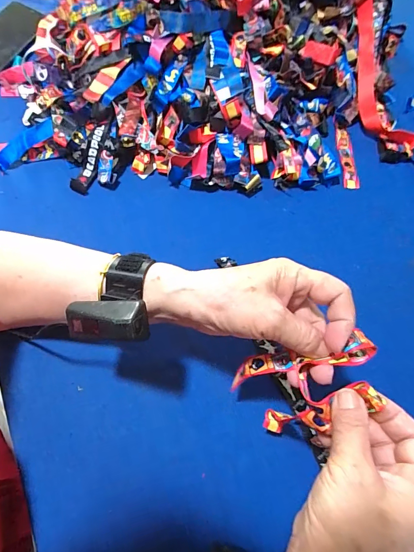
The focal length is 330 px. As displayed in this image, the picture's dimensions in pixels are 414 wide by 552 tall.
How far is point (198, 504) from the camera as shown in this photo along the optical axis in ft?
0.976

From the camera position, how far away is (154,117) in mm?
466

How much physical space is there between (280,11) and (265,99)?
127 millimetres

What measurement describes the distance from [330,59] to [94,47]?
334 millimetres

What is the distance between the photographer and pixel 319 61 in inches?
20.94

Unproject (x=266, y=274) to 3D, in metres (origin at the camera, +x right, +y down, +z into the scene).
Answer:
(0.043, 0.001, 0.265)

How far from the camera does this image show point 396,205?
1.650 feet

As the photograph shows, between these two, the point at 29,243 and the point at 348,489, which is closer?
the point at 348,489

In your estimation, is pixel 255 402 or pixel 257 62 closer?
pixel 255 402

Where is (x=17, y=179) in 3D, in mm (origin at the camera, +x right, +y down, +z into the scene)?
(-257, -127, 433)

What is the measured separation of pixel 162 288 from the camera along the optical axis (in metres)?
0.268

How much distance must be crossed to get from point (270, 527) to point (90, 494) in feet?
0.553

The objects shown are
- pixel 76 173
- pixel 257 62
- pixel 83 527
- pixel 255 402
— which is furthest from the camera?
pixel 257 62

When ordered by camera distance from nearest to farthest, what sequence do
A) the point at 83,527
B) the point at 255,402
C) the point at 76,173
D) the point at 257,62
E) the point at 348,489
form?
the point at 348,489 < the point at 83,527 < the point at 255,402 < the point at 76,173 < the point at 257,62

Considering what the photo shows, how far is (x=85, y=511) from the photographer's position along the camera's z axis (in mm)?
282

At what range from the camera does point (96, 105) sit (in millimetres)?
449

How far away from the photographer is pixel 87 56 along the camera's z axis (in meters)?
0.467

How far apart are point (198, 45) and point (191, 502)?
53.5 cm

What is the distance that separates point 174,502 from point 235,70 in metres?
0.514

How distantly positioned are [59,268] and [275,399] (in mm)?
259

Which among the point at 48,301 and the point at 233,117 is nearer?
the point at 48,301

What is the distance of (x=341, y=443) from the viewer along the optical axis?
9.30 inches

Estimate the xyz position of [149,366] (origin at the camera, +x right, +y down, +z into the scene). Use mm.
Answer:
(-64, 100, 353)
